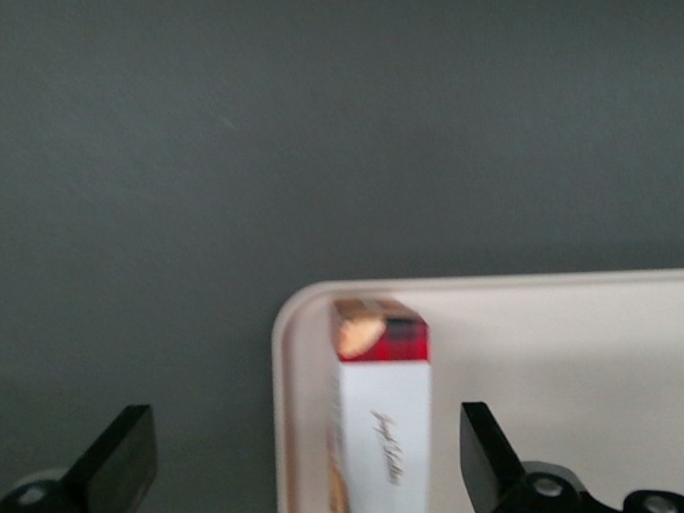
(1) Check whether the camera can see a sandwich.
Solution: no
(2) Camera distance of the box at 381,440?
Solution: about 22.3 centimetres
